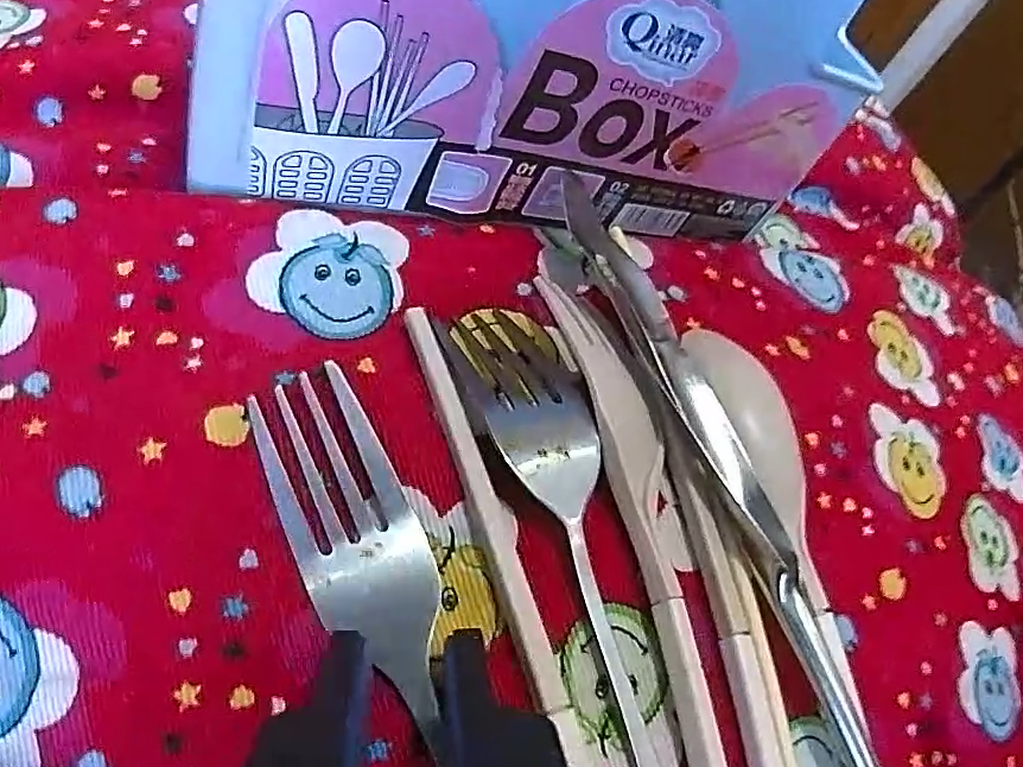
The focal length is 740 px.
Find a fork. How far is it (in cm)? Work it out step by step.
Location: (372, 576)
Endpoints: (314, 605), (433, 551)
Size in pixels = sqrt((433 - 314)^2 + (605 - 551)^2) = 131 px
Actual size ≈ 2.4 cm
Distance = focal length * actual size / size in pixels = 740 * 2.4 / 131 = 13.6 cm
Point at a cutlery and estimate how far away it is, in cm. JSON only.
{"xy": [681, 388], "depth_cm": 16.0}
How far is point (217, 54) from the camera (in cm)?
13.6
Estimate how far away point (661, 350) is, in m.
0.163
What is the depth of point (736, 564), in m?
0.149
